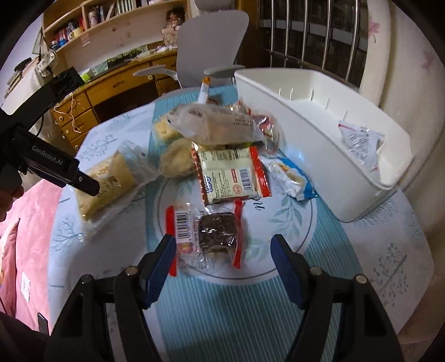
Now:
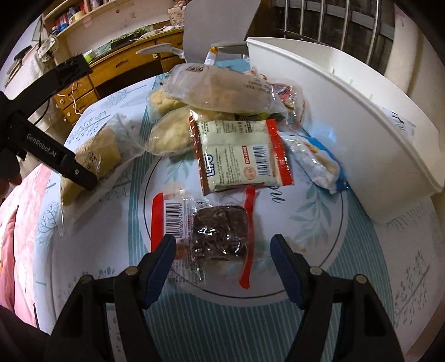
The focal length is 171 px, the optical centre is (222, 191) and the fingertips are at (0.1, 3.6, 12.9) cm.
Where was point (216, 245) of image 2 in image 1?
[215, 239]
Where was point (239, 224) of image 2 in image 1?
[231, 224]
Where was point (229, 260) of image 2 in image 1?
[225, 250]
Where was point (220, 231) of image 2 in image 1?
[217, 230]
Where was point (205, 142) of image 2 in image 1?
[204, 167]
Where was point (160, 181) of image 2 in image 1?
[170, 197]
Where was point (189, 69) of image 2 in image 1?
[191, 112]
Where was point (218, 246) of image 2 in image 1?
[216, 240]
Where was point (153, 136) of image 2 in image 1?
[163, 163]
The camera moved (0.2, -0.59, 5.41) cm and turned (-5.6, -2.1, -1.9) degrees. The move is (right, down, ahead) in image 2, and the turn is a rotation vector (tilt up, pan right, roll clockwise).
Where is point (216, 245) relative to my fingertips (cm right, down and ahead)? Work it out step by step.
In image 1: (215, 239)
Lens distortion: small
With the camera's turn undone = (215, 239) rotated by (5.6, 2.1, 1.9) degrees = (220, 221)
Shift in y = 221 - 245 = -24 px
Pixels from centre = 221 - 191 = 30 px
Depth = (focal length * move down - pixels from centre * move ahead) / shift = (171 * (-0.59) - 30 * 5.41) / (-24) = (-100.89 - 162.3) / (-24) = -263.19 / (-24) = 11.0 cm
Right of the camera ≈ -0.5 cm
Down from the camera ≈ 3.6 cm
From the fingertips = (right, down, depth) - fingertips = (-0.5, 3.6, 11.0) - (0.1, 3.6, 12.9) = (-0.6, 0.0, -1.9) cm
Would closing now pinch that exact spot? yes
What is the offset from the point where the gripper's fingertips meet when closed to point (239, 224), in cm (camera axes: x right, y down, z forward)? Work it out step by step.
In image 1: (231, 224)
Lens distortion: small
With the camera's turn undone = (231, 224) rotated by (5.6, 2.1, 1.9) degrees = (236, 207)
Shift in y = 207 - 224 = -17 px
Pixels from centre = 207 - 191 = 16 px
Depth = (focal length * move down - pixels from centre * move ahead) / shift = (171 * (-0.59) - 16 * 5.41) / (-17) = (-100.89 - 86.56) / (-17) = -187.45 / (-17) = 11.0 cm
Right of the camera = (x - centre x) * depth / focal length = (239 - 222) * 11.0 / 171 = 1.1 cm
Down from the camera = (y - centre y) * depth / focal length = (224 - 191) * 11.0 / 171 = 2.1 cm
From the fingertips = (right, down, depth) - fingertips = (1.1, 2.1, 11.0) - (0.1, 3.6, 12.9) = (1.0, -1.5, -1.9) cm
Would closing now pinch that exact spot? no
